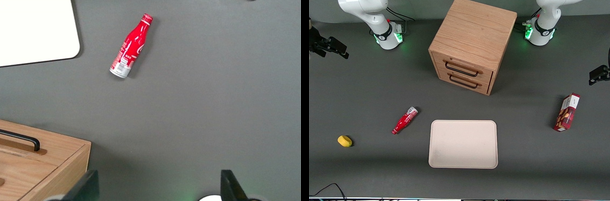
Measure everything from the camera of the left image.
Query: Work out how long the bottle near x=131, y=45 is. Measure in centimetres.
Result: Around 18.8cm
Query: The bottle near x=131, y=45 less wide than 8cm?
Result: Yep
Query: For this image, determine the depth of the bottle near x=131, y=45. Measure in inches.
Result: Around 22.3in
